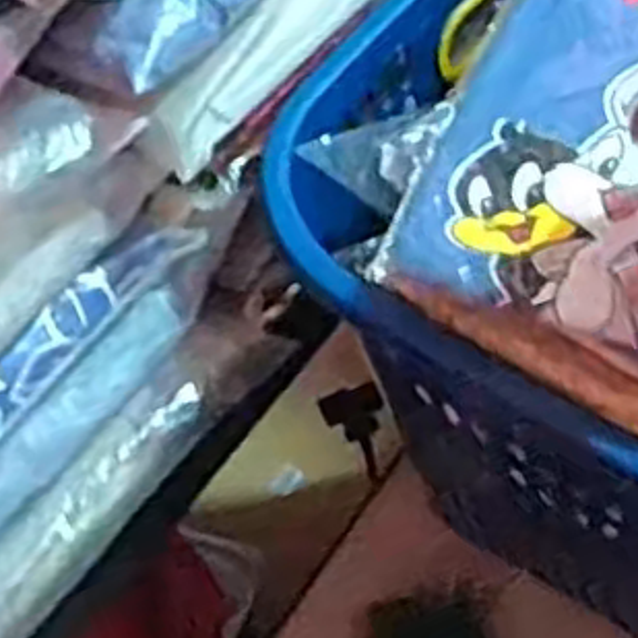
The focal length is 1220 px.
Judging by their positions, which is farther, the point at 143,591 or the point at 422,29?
the point at 143,591

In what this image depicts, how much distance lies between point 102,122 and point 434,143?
133 mm

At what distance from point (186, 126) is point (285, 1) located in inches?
3.41

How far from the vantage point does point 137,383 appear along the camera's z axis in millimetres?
562

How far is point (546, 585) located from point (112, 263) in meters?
0.328

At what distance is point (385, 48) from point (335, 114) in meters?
0.048

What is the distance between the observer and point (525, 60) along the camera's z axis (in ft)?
1.669

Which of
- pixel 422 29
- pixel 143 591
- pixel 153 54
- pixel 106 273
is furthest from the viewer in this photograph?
pixel 143 591

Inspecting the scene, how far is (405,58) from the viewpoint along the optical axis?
1.955 ft

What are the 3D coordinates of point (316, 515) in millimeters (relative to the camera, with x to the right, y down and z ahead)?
(-1, 194, 1229)

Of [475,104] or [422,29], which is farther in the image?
[422,29]

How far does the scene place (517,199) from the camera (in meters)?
0.470

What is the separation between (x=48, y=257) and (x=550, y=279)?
0.669ft

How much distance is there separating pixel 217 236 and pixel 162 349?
2.26 inches

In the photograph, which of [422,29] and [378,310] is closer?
[378,310]

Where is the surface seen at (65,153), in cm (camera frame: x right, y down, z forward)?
(-9.7, -6.4, 48.2)

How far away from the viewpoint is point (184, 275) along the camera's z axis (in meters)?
0.562

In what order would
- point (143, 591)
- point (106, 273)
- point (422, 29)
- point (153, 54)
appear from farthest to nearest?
point (143, 591)
point (422, 29)
point (106, 273)
point (153, 54)

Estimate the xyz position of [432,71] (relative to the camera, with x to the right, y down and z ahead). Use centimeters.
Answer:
(5.7, -12.5, 60.9)

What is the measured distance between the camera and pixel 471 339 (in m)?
0.480

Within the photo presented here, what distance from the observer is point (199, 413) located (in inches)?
21.79

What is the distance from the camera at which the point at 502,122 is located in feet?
1.603

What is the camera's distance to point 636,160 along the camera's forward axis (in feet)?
1.517
